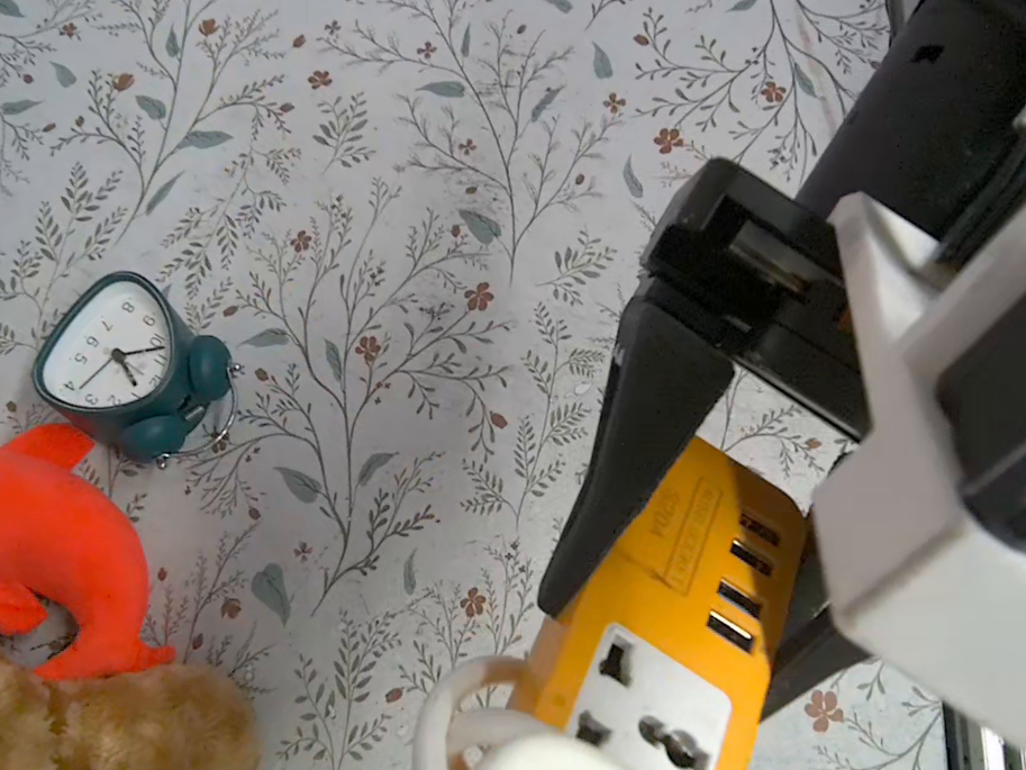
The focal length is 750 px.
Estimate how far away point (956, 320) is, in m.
0.096
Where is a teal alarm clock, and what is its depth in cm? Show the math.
Position in the image: (129, 374)
Opposite edges: (65, 314), (201, 424)
Size in pixels = √((201 − 65)² + (424 − 314)²) = 175 px
True size ≈ 9.7 cm
Depth = focal length × true size / size in pixels = 750 × 9.7 / 175 = 41.6 cm
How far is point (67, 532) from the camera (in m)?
0.388
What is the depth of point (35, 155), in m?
0.542
